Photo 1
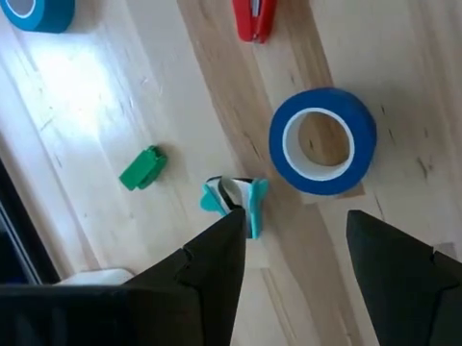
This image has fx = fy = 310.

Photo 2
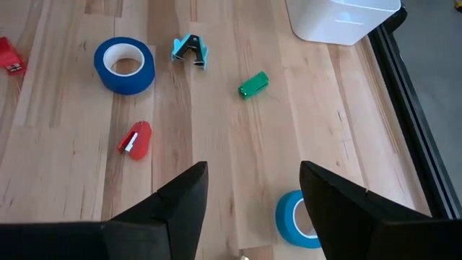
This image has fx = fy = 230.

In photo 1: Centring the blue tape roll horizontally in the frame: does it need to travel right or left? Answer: left
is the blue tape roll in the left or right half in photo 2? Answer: left
